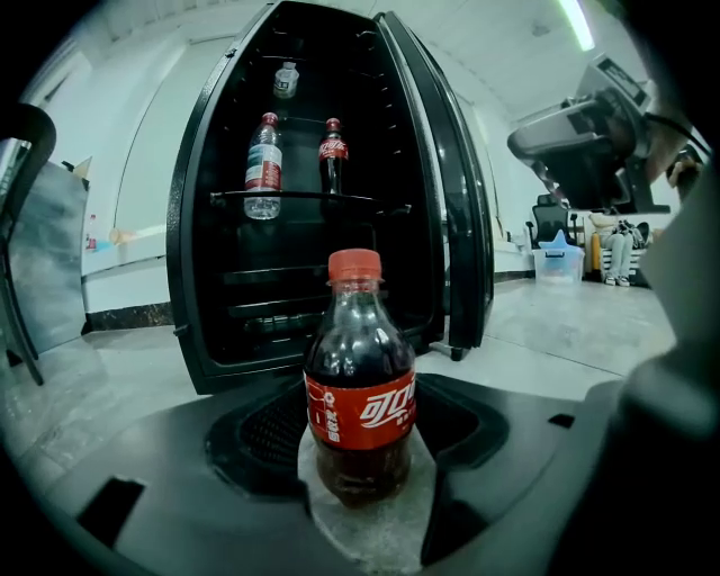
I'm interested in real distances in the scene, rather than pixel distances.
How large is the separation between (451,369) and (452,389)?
200 millimetres

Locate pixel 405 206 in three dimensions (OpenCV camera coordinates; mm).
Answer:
(84, -149, 279)

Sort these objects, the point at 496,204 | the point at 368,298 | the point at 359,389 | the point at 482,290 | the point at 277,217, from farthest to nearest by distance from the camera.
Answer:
the point at 496,204
the point at 277,217
the point at 482,290
the point at 368,298
the point at 359,389

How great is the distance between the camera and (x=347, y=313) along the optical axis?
0.273 feet

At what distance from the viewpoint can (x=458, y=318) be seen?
9.17 inches

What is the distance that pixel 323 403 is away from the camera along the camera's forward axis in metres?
0.069

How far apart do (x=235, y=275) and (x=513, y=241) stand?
7.361 ft

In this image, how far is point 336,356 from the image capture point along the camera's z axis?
71 millimetres

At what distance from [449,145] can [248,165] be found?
1.100 ft

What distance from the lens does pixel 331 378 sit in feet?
0.222

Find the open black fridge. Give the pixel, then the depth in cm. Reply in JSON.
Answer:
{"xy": [327, 226], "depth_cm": 34.5}

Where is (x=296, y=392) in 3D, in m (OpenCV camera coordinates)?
(-0.032, 0.054, 0.078)

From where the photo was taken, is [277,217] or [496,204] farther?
[496,204]

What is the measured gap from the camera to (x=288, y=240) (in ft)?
1.041

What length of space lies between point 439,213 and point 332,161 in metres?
0.224

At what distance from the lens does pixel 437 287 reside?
0.266 metres

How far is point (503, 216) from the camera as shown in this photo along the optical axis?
5.137ft

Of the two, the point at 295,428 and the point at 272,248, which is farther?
the point at 272,248

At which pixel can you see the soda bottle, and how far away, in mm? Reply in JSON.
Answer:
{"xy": [360, 384], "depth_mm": 64}

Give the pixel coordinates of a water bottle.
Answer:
(264,163)
